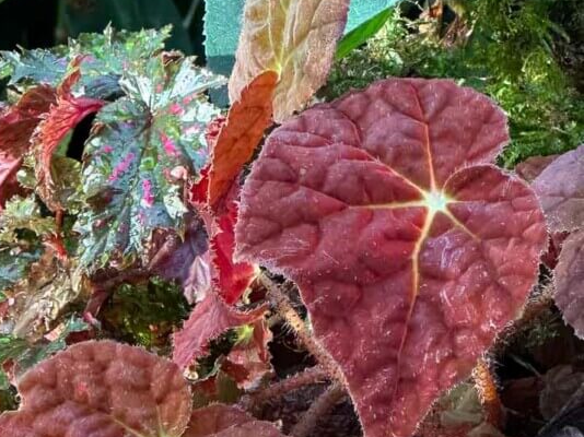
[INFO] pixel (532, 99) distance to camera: 43 cm.
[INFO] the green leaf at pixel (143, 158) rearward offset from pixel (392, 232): 8 cm.
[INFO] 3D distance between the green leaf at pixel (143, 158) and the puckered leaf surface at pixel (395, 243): 11 cm.
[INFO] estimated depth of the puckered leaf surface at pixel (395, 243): 32 cm.
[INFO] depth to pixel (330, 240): 32 cm.
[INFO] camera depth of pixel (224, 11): 45 cm.
